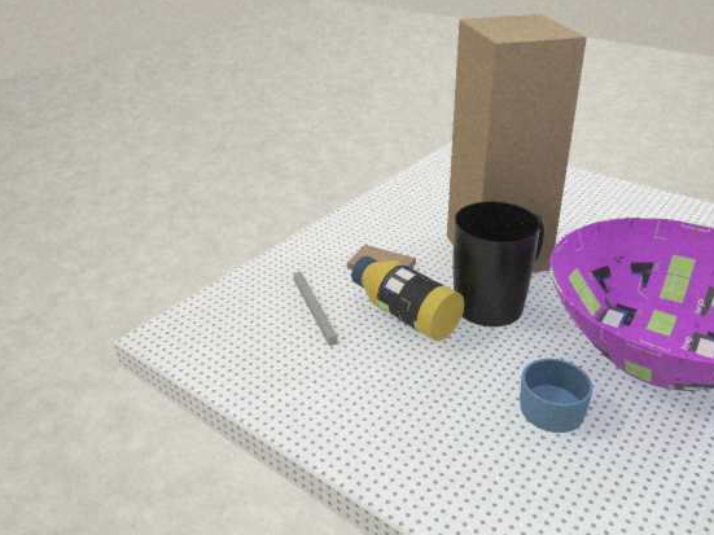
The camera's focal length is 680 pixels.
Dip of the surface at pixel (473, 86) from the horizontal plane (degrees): 90
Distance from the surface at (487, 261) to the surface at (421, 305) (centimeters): 7
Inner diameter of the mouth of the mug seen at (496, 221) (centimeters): 7
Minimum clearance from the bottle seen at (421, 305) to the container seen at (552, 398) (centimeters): 9
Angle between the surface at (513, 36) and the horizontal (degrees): 2
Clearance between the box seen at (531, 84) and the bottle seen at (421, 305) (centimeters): 7
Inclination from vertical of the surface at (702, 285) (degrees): 39
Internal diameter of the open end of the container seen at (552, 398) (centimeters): 5
